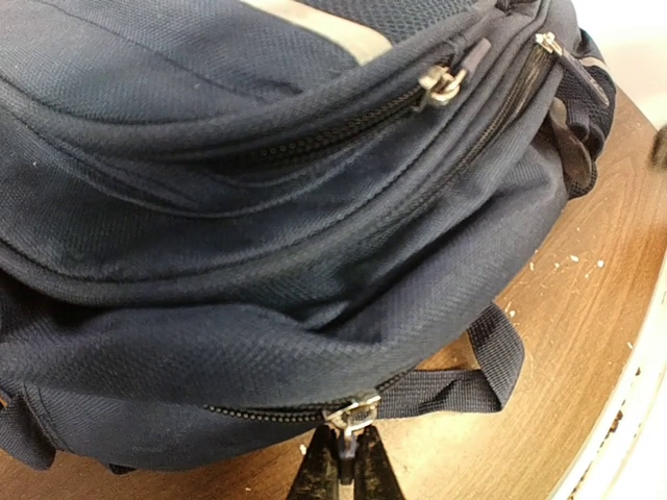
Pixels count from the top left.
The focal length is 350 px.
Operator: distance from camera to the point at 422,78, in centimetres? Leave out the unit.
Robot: 6.4
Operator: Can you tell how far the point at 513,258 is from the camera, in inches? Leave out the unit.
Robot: 3.2
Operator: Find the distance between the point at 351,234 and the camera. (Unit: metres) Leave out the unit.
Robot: 0.067
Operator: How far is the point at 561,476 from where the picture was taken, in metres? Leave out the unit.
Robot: 0.153
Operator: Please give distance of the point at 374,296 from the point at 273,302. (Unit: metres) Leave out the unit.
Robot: 0.019
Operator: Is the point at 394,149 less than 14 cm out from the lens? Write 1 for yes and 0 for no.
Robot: 1
